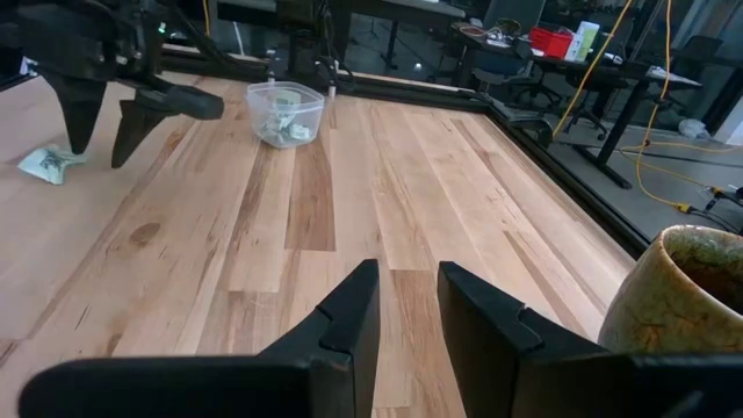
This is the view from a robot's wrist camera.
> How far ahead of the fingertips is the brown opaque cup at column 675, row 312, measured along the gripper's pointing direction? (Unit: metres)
0.056m
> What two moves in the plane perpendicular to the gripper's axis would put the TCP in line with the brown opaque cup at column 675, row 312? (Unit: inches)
5.2in right, then 2.1in down
